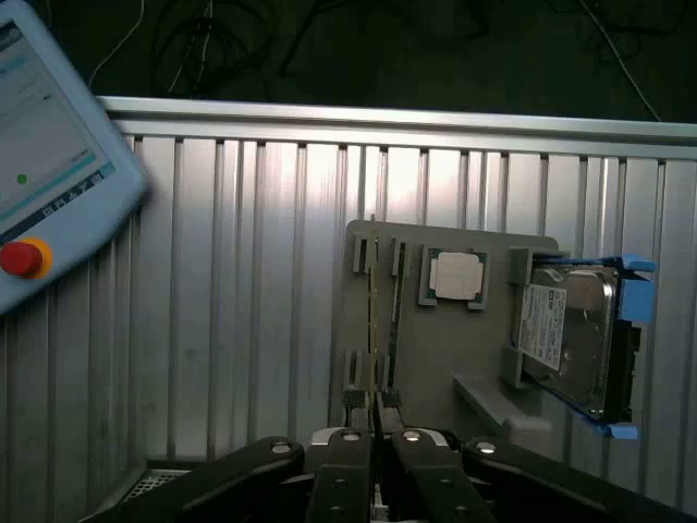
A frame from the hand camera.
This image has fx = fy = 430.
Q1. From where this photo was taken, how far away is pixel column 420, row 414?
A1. 408 millimetres

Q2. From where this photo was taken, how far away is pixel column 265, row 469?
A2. 90 millimetres

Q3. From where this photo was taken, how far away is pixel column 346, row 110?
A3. 410 millimetres

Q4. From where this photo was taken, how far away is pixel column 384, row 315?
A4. 407 millimetres

